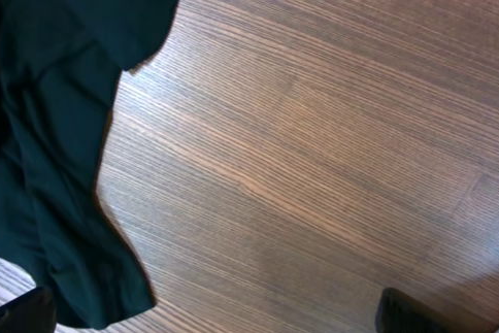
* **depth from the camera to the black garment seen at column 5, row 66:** 26 centimeters
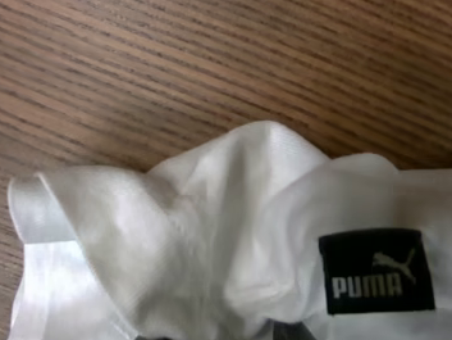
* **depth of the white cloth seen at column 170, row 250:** 10 centimeters
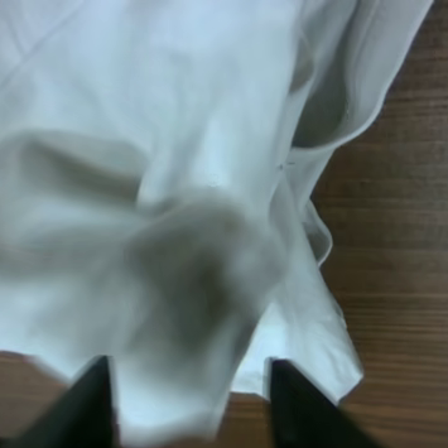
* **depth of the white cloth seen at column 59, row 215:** 16 centimeters
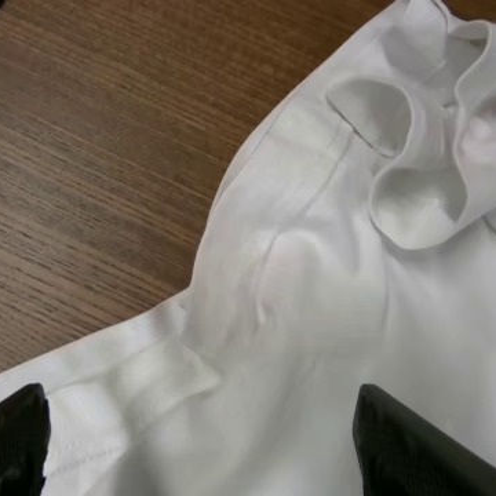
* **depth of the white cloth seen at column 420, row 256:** 15 centimeters
